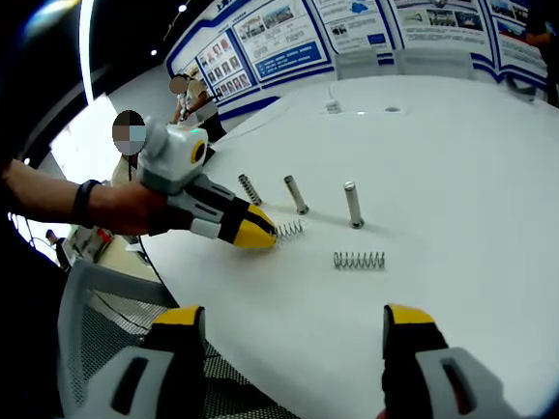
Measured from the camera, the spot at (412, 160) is 26.0 cm away.
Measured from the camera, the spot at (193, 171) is 21.8 cm away.
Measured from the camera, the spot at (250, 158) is 49.7 cm away.
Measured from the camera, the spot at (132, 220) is 18.9 cm away.
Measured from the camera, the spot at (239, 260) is 25.9 cm away.
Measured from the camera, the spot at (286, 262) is 22.6 cm away.
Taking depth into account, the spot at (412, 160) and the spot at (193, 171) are 30.8 cm apart.
